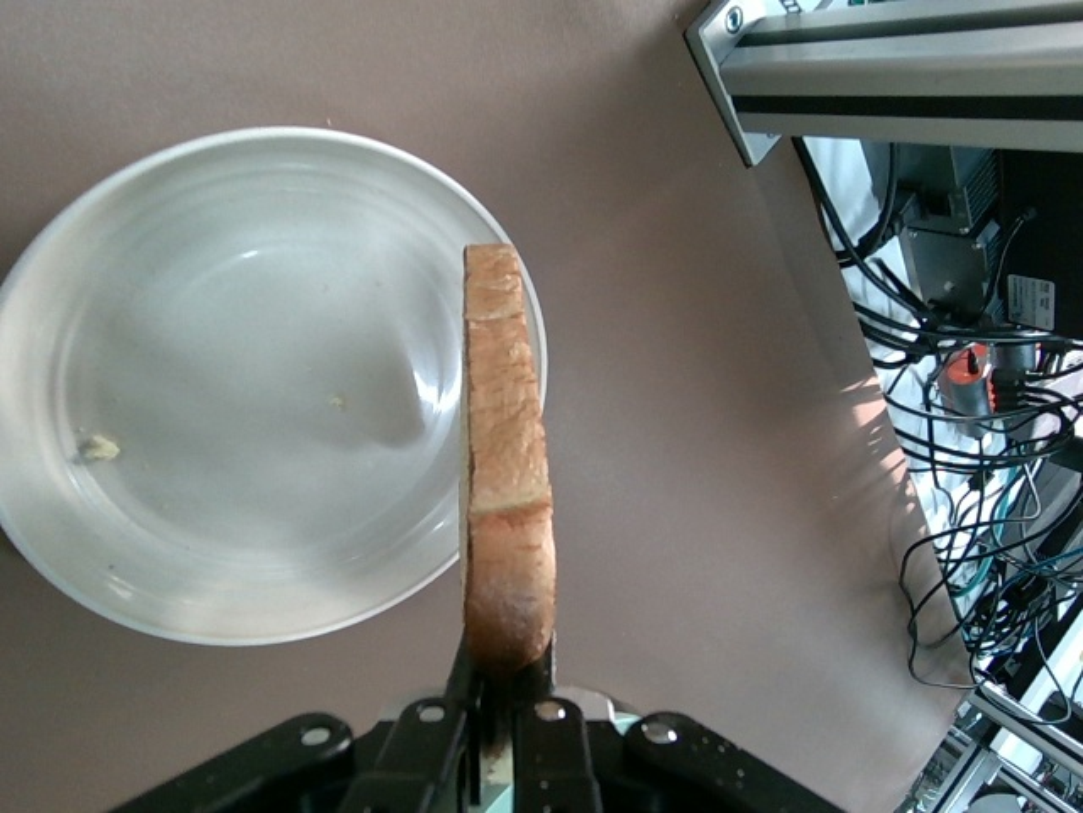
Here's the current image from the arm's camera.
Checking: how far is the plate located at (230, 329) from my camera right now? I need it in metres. 0.238 m.
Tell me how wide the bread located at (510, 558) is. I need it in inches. 0.6 in.
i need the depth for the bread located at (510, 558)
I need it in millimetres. 114 mm.
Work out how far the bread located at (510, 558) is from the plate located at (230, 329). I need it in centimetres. 17.5 cm.
